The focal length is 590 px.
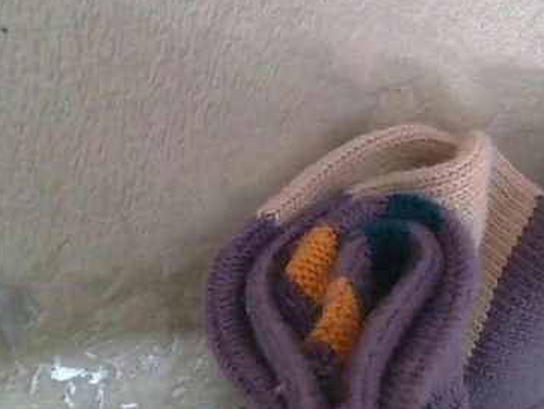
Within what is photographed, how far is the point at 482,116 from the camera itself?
0.111 metres

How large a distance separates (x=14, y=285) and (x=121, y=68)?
1.46 inches

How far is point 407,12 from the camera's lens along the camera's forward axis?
0.097 meters

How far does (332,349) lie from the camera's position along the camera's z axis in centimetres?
7.6

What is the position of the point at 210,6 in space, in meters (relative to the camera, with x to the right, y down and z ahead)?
(-0.009, -0.029, 0.086)

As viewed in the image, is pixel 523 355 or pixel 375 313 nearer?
pixel 375 313

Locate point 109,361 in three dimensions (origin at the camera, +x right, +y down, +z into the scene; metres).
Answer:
(-0.028, 0.027, 0.104)

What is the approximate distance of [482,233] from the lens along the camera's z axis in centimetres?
10.6

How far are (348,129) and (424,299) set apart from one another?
0.112 ft

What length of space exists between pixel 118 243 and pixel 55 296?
1.3 cm

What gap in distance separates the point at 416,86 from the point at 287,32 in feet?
0.089

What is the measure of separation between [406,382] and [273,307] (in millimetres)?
21

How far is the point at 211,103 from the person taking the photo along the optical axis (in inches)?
3.62

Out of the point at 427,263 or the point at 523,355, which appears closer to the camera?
the point at 427,263

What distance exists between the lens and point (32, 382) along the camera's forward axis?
0.330ft

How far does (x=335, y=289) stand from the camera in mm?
84

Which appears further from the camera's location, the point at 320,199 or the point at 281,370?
the point at 320,199

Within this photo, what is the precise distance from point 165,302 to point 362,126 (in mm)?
46

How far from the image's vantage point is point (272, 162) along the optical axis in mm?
99

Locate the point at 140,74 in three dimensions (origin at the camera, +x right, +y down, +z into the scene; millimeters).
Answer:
(-19, -19, 87)

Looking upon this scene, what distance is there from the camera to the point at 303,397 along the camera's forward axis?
69 millimetres
